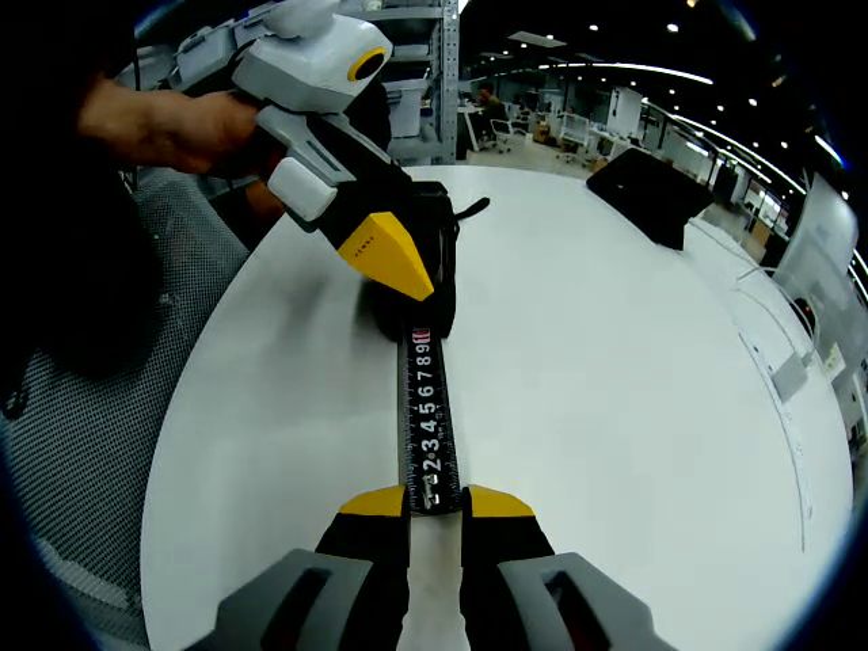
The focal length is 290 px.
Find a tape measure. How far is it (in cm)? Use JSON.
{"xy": [429, 471], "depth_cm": 11.4}
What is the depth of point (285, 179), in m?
0.106
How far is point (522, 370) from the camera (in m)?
0.173
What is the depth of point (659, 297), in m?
0.231
